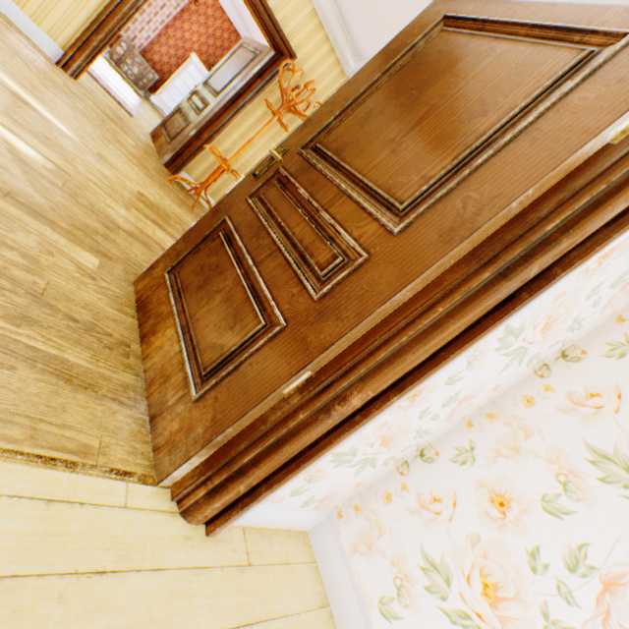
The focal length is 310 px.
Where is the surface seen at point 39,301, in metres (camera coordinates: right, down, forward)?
(-1.10, -0.05, 1.26)

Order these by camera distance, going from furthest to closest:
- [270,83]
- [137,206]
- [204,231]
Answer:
1. [270,83]
2. [137,206]
3. [204,231]

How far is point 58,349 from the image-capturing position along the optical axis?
3.88 feet

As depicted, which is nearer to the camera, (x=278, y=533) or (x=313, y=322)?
(x=313, y=322)

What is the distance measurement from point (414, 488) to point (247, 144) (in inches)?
177

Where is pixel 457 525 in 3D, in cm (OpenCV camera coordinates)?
(61, 90, 135)

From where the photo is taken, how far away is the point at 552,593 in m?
1.11

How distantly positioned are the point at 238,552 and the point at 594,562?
50.4 inches

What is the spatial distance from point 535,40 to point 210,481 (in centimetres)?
200

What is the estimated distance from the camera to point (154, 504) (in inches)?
42.7

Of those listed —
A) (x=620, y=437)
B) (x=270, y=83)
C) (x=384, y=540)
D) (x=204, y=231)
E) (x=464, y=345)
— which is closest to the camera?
(x=464, y=345)

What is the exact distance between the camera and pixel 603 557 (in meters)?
1.09

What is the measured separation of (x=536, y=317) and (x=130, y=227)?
261 cm

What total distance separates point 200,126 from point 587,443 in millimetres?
5461

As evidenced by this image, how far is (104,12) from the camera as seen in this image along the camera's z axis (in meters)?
3.53

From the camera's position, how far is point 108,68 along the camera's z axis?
21.0 ft

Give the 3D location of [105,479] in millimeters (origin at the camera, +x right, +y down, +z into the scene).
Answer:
(-670, 528, 1009)

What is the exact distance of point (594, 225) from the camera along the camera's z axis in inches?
36.6

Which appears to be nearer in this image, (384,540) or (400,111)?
(400,111)

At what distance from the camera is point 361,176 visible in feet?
4.24

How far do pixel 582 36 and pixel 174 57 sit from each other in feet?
33.6

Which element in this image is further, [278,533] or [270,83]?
[270,83]

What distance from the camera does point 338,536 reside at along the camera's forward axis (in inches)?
62.3
